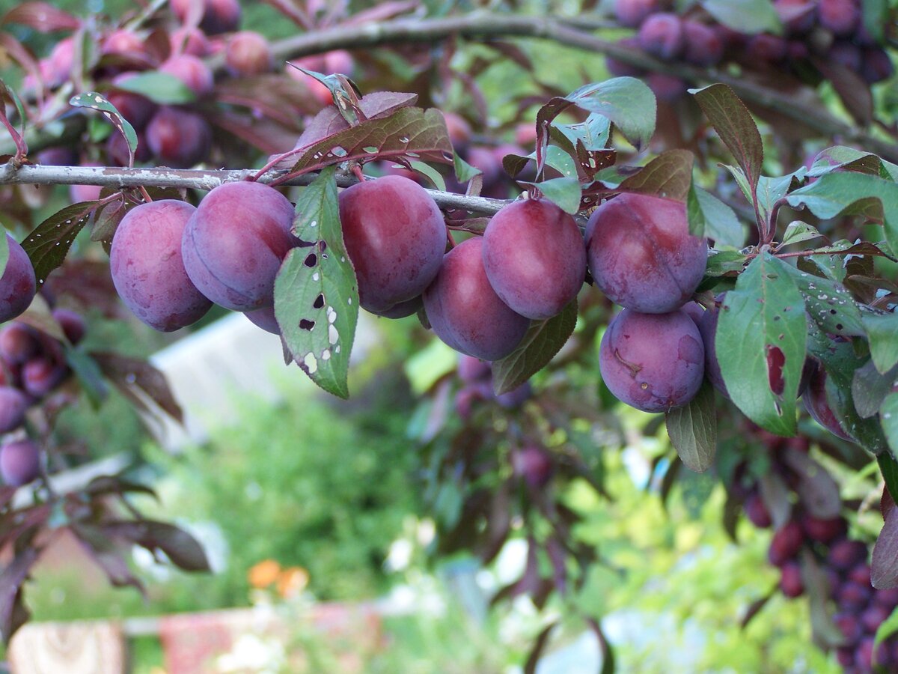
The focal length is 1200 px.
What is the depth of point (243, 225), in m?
0.33
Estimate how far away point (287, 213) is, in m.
0.34
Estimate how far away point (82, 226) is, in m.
0.38
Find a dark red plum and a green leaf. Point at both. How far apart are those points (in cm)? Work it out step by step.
Dark red plum: at (391, 240), depth ≈ 33.0 cm
Green leaf: at (318, 291), depth ≈ 32.3 cm
Difference across the image ≈ 2.4 cm
Depth difference = 33.0 − 32.3 = 0.7 cm
Straight-line distance = √(difference across the image² + depth difference²) = √(2.4² + 0.7²) = 2.5 cm
